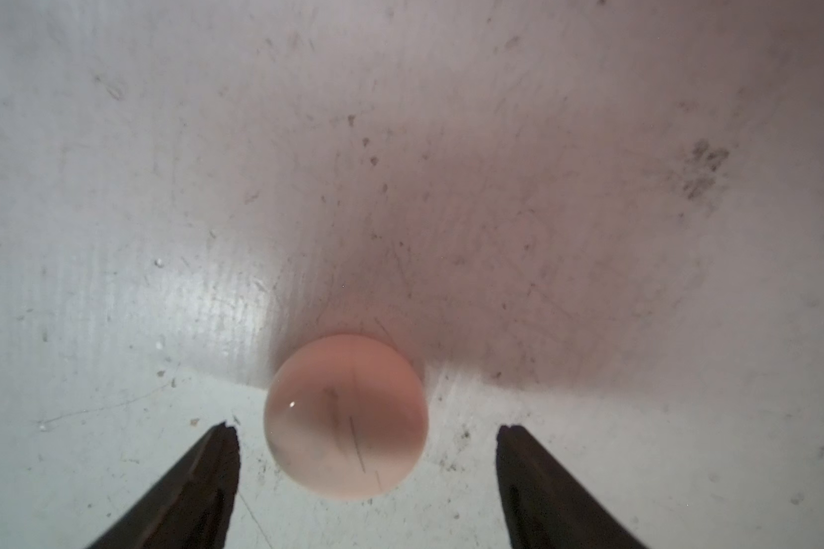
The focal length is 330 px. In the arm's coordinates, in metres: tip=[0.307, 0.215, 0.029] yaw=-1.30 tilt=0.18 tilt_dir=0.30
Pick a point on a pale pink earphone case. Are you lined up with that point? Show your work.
Pale pink earphone case: at (345, 417)
Where the gripper would land: (378, 446)
Error right in the picture ≈ -0.010 m
Error up in the picture ≈ 0.009 m
Picture right, in the arm's axes = (cos(yaw), sin(yaw)) = (cos(-1.30), sin(-1.30)) = (0.267, -0.964)
Picture up, in the arm's axes = (-sin(yaw), cos(yaw)) = (0.964, 0.267)
Move = error right * picture right + error up * picture up = -0.010 * (0.267, -0.964) + 0.009 * (0.964, 0.267) = (0.006, 0.012) m
Target = tip + move = (0.307, 0.215) + (0.006, 0.012) = (0.313, 0.227) m
Distance to move = sqrt(0.006^2 + 0.012^2) = 0.013 m
Lined up (within 0.02 m)? 0.013 < 0.02, so yes
